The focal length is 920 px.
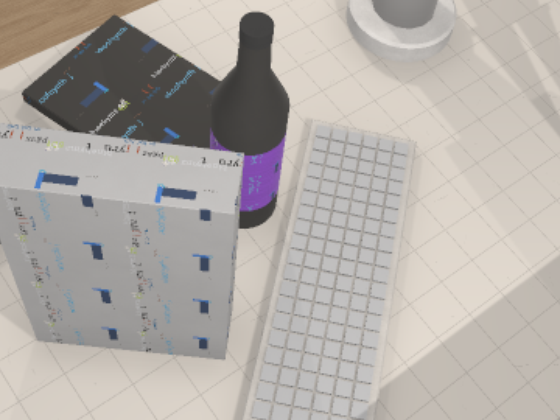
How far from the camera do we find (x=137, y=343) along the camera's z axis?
946 mm

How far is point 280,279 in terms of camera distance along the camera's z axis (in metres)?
1.000

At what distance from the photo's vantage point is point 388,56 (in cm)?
117.1

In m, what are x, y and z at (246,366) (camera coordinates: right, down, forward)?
(-0.033, 0.159, 0.965)

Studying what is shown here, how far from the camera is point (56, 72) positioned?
43.67 inches

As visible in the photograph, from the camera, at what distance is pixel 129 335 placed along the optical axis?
93.0 cm

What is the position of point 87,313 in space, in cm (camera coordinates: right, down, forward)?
(-17.7, 9.5, 89.2)

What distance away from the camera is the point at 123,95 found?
110.0 cm

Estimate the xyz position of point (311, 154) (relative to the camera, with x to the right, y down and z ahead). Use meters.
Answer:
(0.037, -0.064, 1.078)

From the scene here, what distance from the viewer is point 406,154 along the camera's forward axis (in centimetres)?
108.8

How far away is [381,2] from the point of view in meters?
1.149

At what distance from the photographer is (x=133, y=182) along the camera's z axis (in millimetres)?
711
